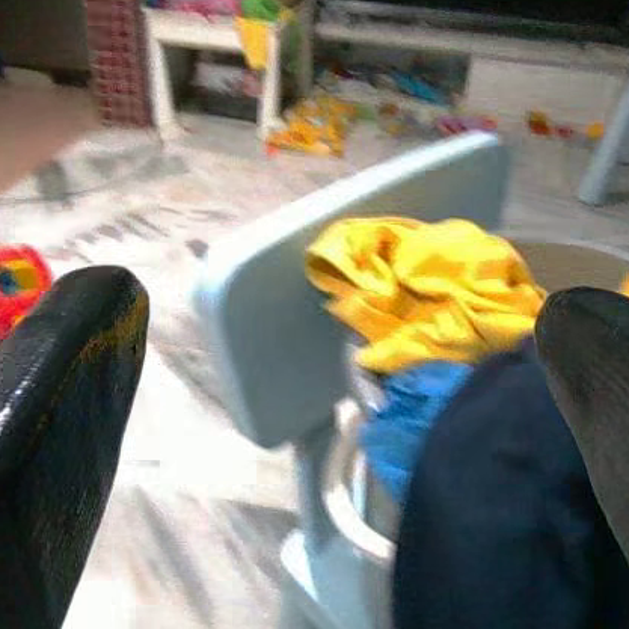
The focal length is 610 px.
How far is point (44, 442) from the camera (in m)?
0.062
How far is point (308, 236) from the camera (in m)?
0.439
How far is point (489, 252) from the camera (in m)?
0.382
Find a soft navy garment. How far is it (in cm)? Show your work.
Location: (420, 391)
Opposite edges: (375, 474), (435, 362)
Apparent size = sqrt((435 - 375)^2 + (474 - 362)^2) = 127 px
Actual size ≈ 6.6 cm
Depth = focal length * actual size / apparent size = 610 * 6.6 / 127 = 31.7 cm
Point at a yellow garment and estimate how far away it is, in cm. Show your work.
Location: (444, 290)
Opposite edges: (330, 297), (537, 287)
Apparent size = sqrt((537 - 330)^2 + (297 - 287)^2) = 207 px
Actual size ≈ 13.3 cm
Depth = focal length * actual size / apparent size = 610 * 13.3 / 207 = 39.2 cm
